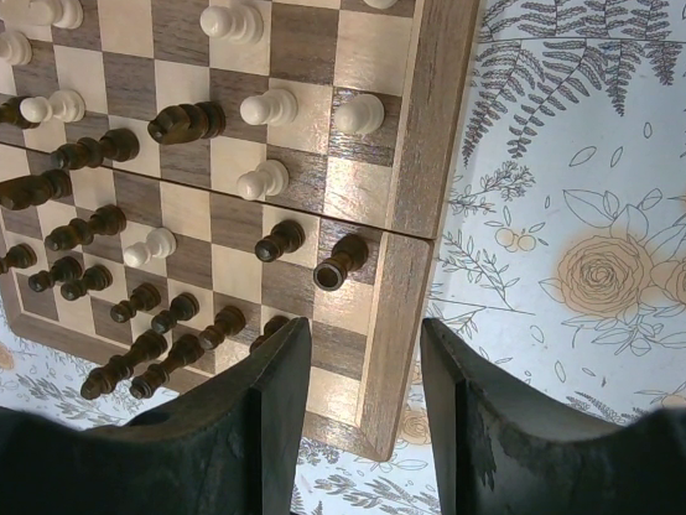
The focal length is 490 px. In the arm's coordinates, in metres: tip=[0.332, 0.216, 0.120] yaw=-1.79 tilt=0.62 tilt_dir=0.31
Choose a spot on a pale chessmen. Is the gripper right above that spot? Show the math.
Pale chessmen: pixel (265, 182)
Going straight down, the gripper lands at: (425, 252)
Gap right in the image ≈ -0.068 m
Gap up in the image ≈ 0.032 m
Image right, in the arm's axes = (cos(yaw), sin(yaw)) = (cos(-1.79), sin(-1.79)) = (-0.217, -0.976)
Image up, in the arm's axes = (-sin(yaw), cos(yaw)) = (0.976, -0.217)
Move = gap right × image right + gap up × image up = -0.068 × (-0.217, -0.976) + 0.032 × (0.976, -0.217) = (0.046, 0.059) m
Goal = tip + move = (0.332, 0.216) + (0.046, 0.059) = (0.378, 0.275) m
Length of the move = √(0.046² + 0.059²) = 0.075 m
Lined up (within 0.02 m)? 0.075 ≥ 0.02, so no
